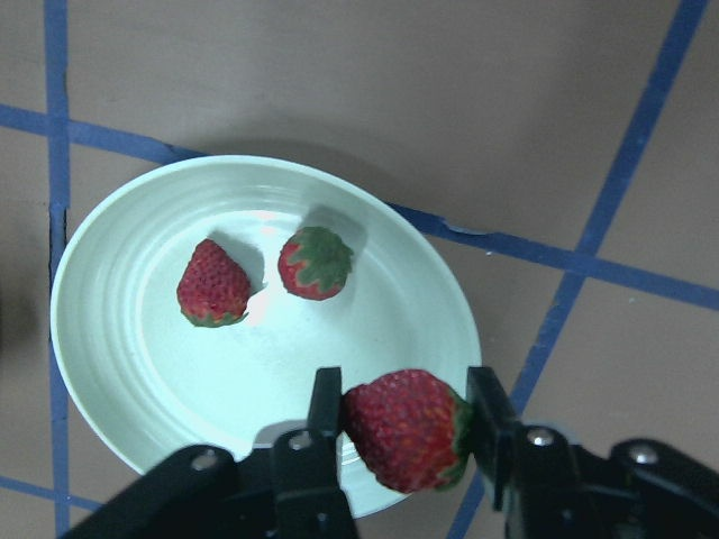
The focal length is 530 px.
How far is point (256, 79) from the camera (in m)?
0.213
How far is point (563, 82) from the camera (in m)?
0.204
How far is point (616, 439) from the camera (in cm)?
27.1
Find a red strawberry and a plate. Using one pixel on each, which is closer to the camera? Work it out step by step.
Red strawberry: at (214, 289), depth ≈ 22.5 cm
Plate: at (158, 384), depth ≈ 27.2 cm
Comparison: 22.5 < 27.2
Closer: red strawberry
